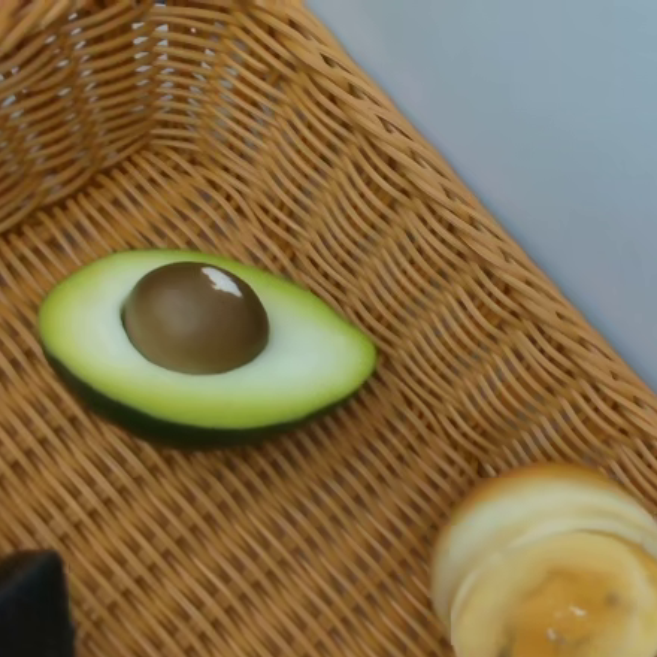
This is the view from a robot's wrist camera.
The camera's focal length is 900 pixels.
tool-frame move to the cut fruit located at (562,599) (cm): right by 3.7, then down by 7.0, then forward by 9.3
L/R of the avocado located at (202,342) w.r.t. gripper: left
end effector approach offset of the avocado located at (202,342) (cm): 11.8
